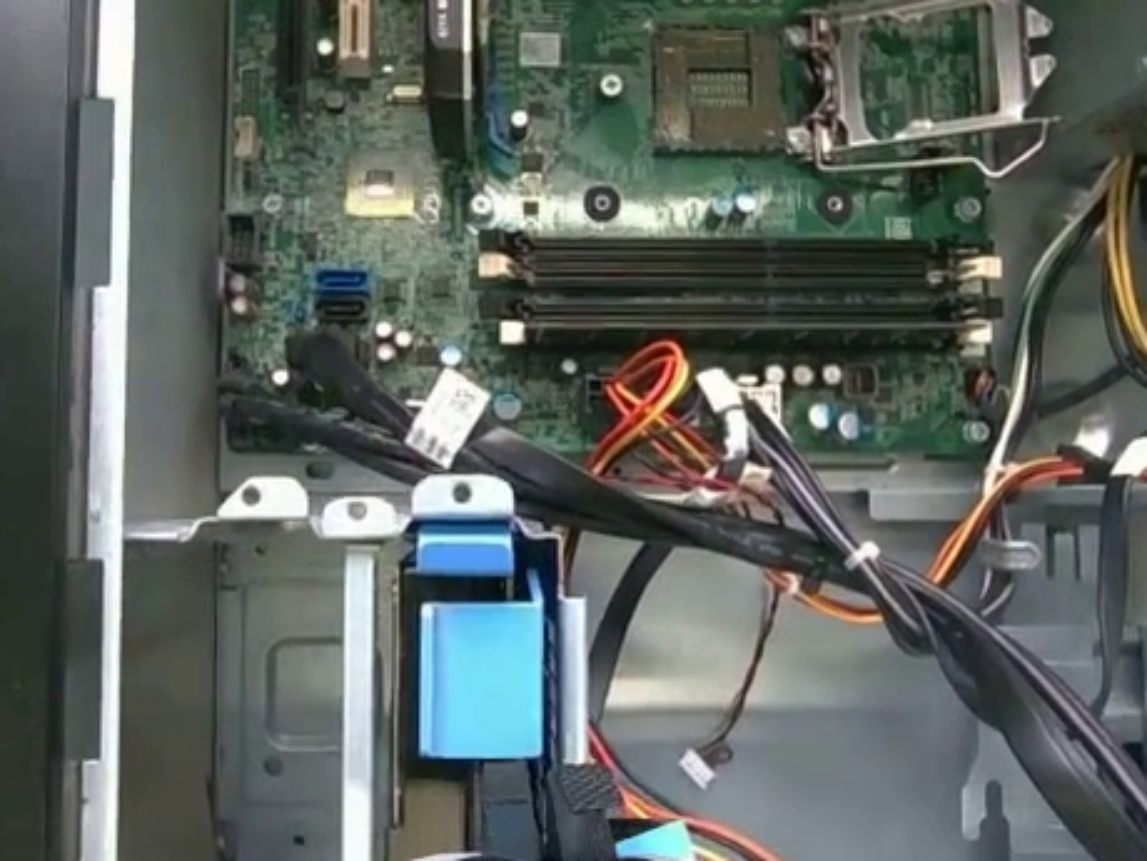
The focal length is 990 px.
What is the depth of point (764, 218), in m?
0.317
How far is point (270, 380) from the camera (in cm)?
31.2
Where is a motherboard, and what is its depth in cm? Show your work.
Position in the image: (569, 113)
Edge pixels: (233, 138), (986, 138)
Size in pixels = 986 - 233 = 753 px
Actual size ≈ 23.4 cm
Distance from the camera = focal length · actual size / size in pixels = 990 · 23.4 / 753 = 30.8 cm
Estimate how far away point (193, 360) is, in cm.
27.1
